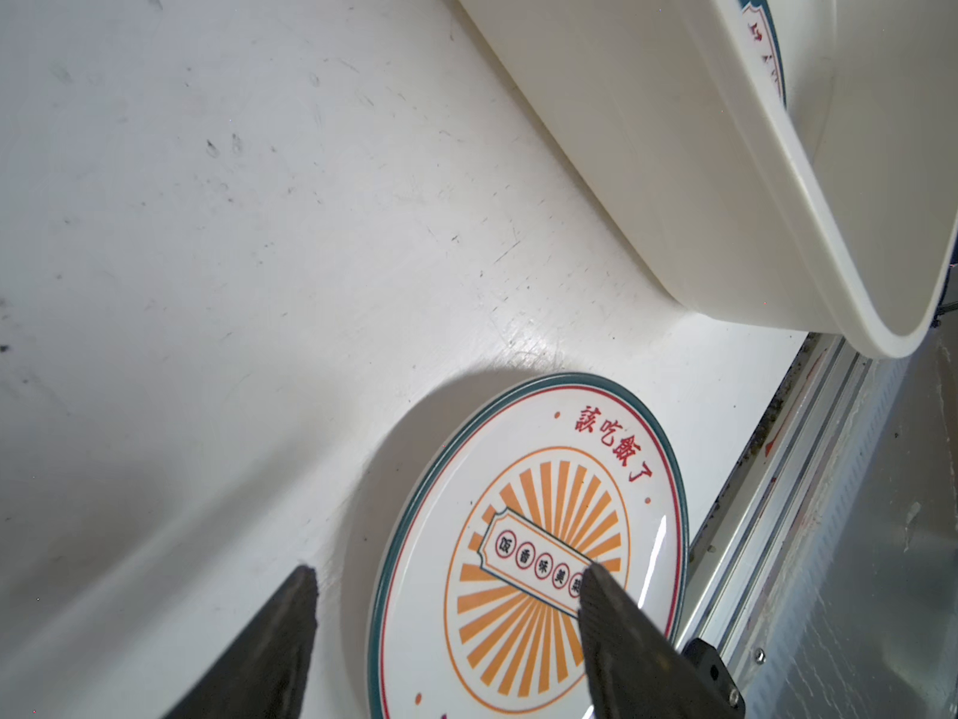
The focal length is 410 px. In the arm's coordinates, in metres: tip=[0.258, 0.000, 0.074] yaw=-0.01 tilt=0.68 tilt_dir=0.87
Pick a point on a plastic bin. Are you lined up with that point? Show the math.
Plastic bin: at (787, 213)
Spot straight below the gripper: (364, 503)
Error right in the picture ~ 0.119 m
Error up in the picture ~ 0.095 m
Picture right, in the arm's axes = (cos(yaw), sin(yaw)) = (cos(-0.01), sin(-0.01)) = (1.000, -0.010)
Picture up, in the arm's axes = (-sin(yaw), cos(yaw)) = (0.010, 1.000)
Move = error right * picture right + error up * picture up = 0.119 * (1.000, -0.010) + 0.095 * (0.010, 1.000) = (0.120, 0.094) m
Goal = tip + move = (0.258, 0.000) + (0.120, 0.094) = (0.378, 0.094) m
Length of the move = sqrt(0.120**2 + 0.094**2) = 0.152 m
Lined up (within 0.02 m)? 0.152 >= 0.02, so no
